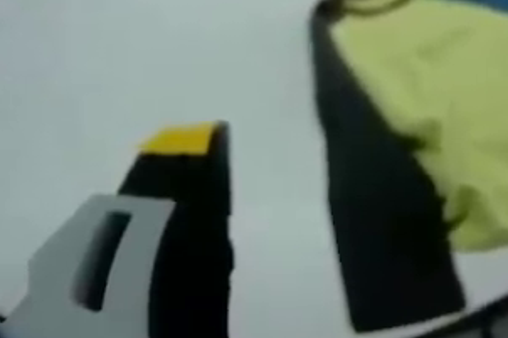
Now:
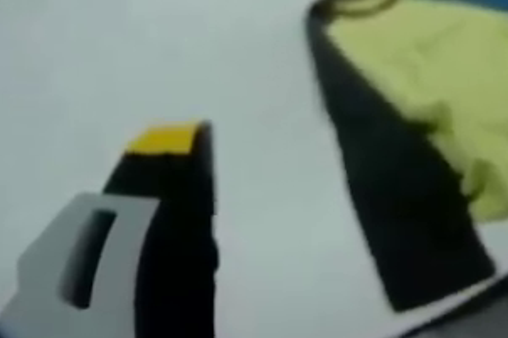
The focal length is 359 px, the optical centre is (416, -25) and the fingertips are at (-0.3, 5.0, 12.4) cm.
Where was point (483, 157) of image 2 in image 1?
[469, 182]
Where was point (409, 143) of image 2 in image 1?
[396, 159]
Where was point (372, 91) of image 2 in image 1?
[366, 99]
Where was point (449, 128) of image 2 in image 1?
[438, 146]
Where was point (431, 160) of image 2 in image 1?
[416, 180]
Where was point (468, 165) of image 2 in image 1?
[453, 189]
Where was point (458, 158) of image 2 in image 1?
[443, 181]
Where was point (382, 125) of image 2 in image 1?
[371, 137]
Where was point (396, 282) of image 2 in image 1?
[360, 303]
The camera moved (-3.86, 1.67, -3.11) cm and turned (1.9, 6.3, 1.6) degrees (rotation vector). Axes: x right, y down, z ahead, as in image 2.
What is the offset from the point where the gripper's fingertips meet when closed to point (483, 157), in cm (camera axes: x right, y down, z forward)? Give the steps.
Match in image 1: (469, 182)
Lens distortion: large, but it has little effect on this depth
With the camera's turn undone = (469, 182) rotated by (-1.9, -6.3, -1.6) degrees = (436, 195)
Shift in x = 436 - 483 = -47 px
Pixels from centre = 436 - 416 = 20 px
Depth = (focal length * move right - pixels from centre * move ahead) / shift = (359 * (-3.86) - 20 * (-3.11)) / (-47) = (-1385.74 - (-62.2)) / (-47) = -1323.54 / (-47) = 28.2 cm
Right of the camera ~ 5.9 cm
Down from the camera ~ 15.9 cm
Offset = (right, down, depth) - fingertips = (5.9, 15.9, 28.2) - (-0.3, 5.0, 12.4) = (6.2, 10.9, 15.8) cm
Would closing now pinch that exact spot? no
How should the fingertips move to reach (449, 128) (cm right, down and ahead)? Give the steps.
Match in image 1: (438, 146)
Lens distortion: large, but it has little effect on this depth
With the camera's turn undone = (438, 146) rotated by (-1.9, -6.3, -1.6) degrees = (404, 160)
Shift in x = 404 - 449 = -45 px
Pixels from centre = 404 - 416 = -12 px
Depth = (focal length * move right - pixels from centre * move ahead) / shift = (359 * (-3.86) - (-12) * (-3.11)) / (-45) = (-1385.74 - 37.32) / (-45) = -1423.06 / (-45) = 31.6 cm
Right of the camera ~ 3.2 cm
Down from the camera ~ 14.5 cm
Offset = (right, down, depth) - fingertips = (3.2, 14.5, 31.6) - (-0.3, 5.0, 12.4) = (3.5, 9.5, 19.2) cm
Would closing now pinch that exact spot? no
